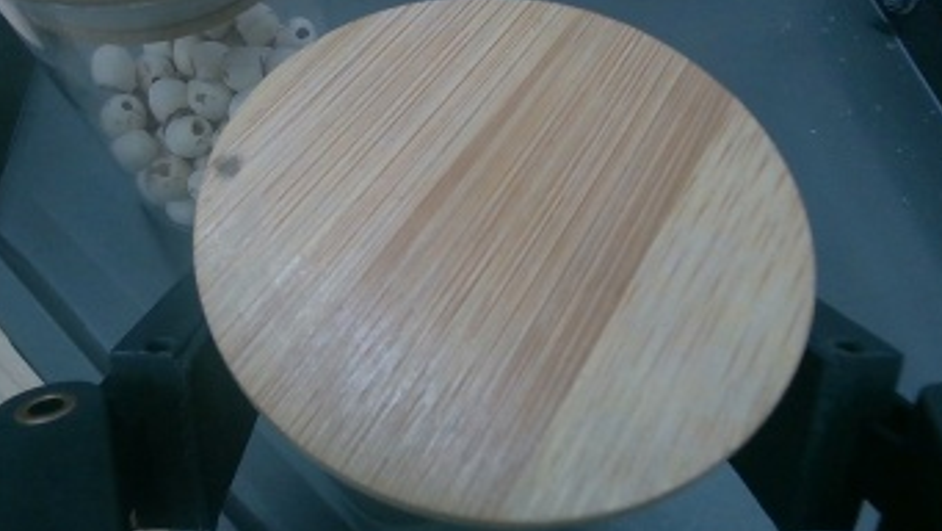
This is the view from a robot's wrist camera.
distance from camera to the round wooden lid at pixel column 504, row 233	5cm
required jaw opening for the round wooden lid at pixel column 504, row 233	5cm
